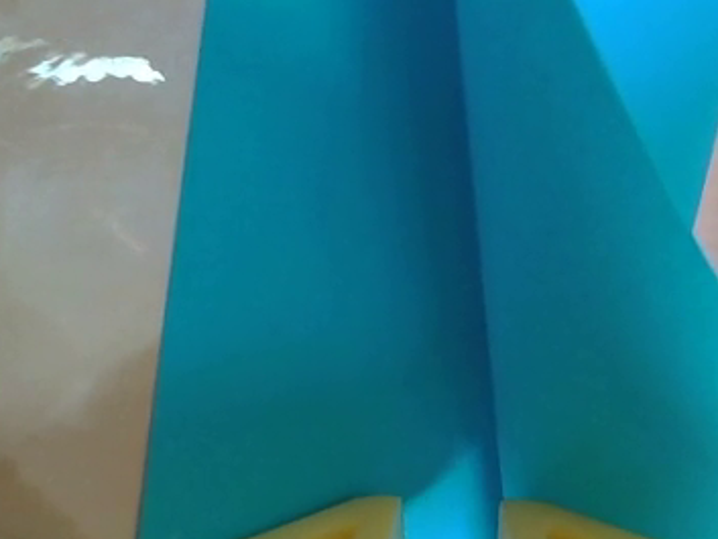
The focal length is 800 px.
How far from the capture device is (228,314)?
0.07 m

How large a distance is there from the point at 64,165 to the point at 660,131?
88 millimetres

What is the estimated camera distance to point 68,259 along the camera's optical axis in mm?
62

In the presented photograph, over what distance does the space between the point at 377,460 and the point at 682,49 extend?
0.07m

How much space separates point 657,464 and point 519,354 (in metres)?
0.02

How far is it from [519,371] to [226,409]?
0.03m

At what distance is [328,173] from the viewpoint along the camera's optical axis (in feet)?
0.25

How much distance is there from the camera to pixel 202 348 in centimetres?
7.2

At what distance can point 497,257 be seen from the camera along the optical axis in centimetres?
8.7

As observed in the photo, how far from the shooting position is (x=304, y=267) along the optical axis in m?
0.08

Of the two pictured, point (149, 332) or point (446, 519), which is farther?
point (446, 519)

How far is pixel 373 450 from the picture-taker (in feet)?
0.29

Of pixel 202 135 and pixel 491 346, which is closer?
pixel 202 135

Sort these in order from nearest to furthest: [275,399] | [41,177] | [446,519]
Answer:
[41,177]
[275,399]
[446,519]

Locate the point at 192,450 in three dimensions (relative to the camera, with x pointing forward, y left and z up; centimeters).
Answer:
(7.4, 1.5, -1.6)

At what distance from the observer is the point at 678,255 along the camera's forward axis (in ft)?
0.25

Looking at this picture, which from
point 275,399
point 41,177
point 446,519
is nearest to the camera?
point 41,177

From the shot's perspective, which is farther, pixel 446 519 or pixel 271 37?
pixel 446 519

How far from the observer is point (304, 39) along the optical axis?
69mm

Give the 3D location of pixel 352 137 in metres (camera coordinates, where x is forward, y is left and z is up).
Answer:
(0.076, 0.000, 0.012)

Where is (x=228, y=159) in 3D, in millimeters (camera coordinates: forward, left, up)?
(68, 11, 9)
